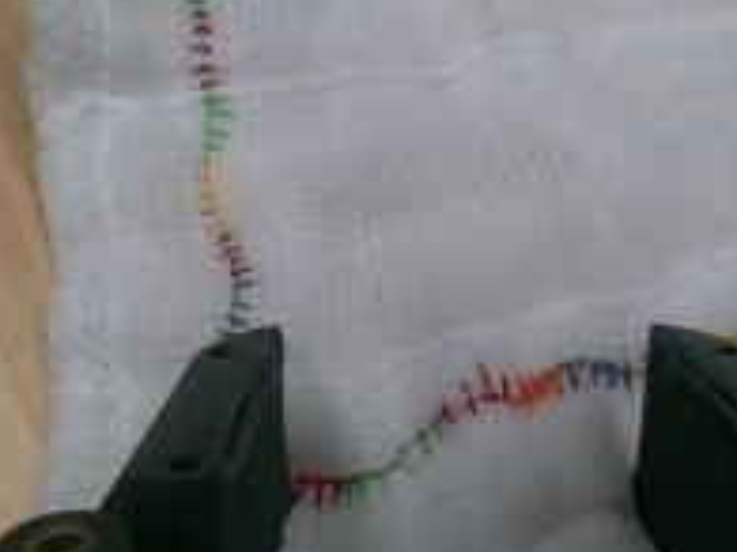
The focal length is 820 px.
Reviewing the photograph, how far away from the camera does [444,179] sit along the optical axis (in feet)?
0.416

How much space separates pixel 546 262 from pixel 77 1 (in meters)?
0.087

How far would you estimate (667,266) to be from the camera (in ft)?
0.405

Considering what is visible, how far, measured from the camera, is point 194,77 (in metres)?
0.136

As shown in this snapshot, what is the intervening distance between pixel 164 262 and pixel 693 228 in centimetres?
8.0

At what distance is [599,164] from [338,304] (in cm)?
4.6

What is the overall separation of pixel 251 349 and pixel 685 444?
4.6cm

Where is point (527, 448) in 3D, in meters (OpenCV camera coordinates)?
(0.022, 0.024, 0.111)

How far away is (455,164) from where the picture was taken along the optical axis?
0.128 metres

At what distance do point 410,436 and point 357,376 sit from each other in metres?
0.011

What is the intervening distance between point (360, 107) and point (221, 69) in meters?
0.024

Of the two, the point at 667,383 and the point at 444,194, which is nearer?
the point at 667,383

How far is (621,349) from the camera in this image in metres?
0.115

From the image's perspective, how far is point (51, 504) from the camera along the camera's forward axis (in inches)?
4.15

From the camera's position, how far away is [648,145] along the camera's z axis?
131mm

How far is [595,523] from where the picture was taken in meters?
0.107

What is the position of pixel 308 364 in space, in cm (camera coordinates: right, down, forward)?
(-0.8, 1.3, 11.6)

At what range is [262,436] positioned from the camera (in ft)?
0.257

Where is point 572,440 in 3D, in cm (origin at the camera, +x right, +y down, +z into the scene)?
(2.8, 2.3, 11.1)

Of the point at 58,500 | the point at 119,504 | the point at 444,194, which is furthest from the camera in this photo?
the point at 444,194

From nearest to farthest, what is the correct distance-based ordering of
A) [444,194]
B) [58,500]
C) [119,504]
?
[119,504], [58,500], [444,194]

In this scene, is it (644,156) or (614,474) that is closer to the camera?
(614,474)

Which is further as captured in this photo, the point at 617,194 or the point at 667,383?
the point at 617,194
